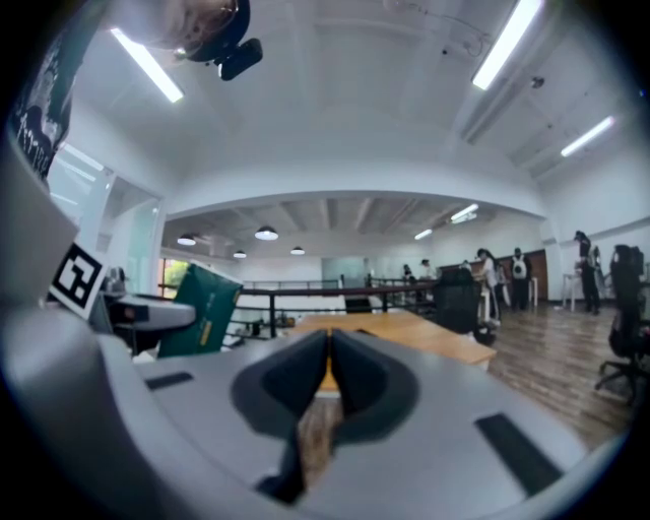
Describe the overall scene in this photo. A wide, fisheye view shows a large indoor room with white walls, a high ceiling and bright strip lights. A gripper fills the foreground, with a table and a railing beyond it. Several people are standing in the background on the right.
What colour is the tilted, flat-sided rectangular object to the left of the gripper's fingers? Dark green
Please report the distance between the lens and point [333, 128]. approximately 6.2 feet
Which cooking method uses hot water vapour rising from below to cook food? Steaming
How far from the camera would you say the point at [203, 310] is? approximately 0.5 feet
